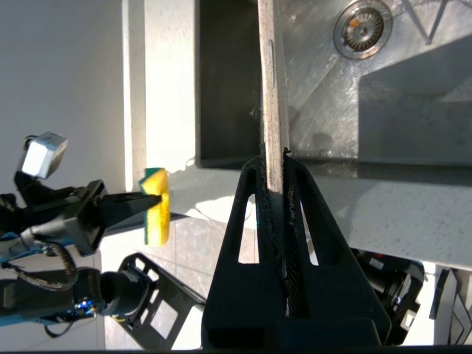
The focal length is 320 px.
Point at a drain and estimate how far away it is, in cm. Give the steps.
Pixel: (362, 30)
Endpoints: (334, 29), (391, 29)
Span in pixels = 391 − 334 = 57 px
True span ≈ 11.1 cm
Depth = focal length × true span ÷ span in pixels = 320 × 11.1 ÷ 57 = 62.3 cm
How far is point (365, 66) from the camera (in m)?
0.627
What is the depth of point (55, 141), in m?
0.353
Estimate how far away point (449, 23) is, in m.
0.540
